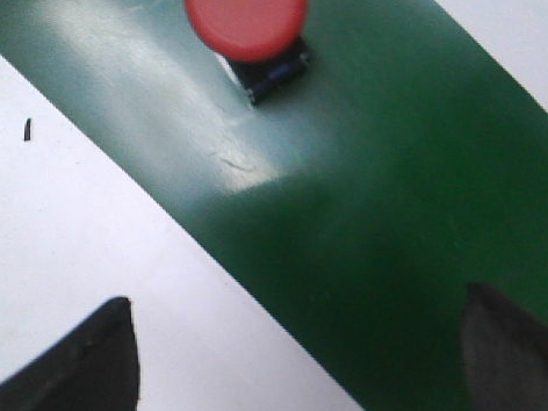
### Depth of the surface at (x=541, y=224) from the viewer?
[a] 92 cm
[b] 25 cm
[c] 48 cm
[b]

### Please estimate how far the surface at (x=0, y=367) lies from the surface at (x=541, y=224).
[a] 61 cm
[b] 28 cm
[b]

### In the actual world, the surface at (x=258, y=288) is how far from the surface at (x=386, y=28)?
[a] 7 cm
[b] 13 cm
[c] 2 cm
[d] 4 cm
[b]

